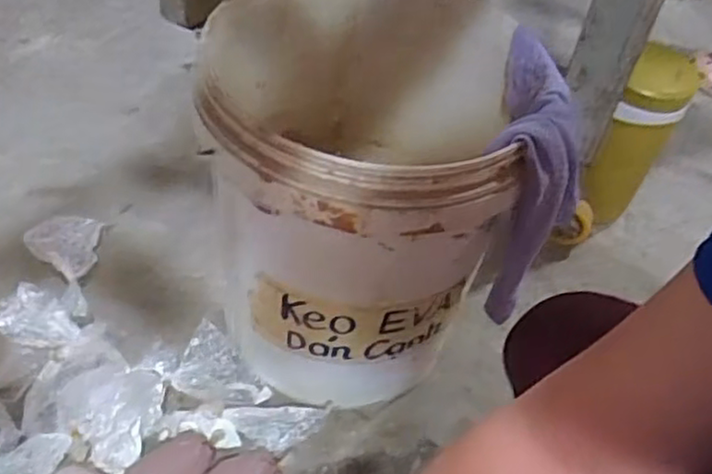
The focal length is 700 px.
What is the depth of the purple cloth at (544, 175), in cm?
65.3
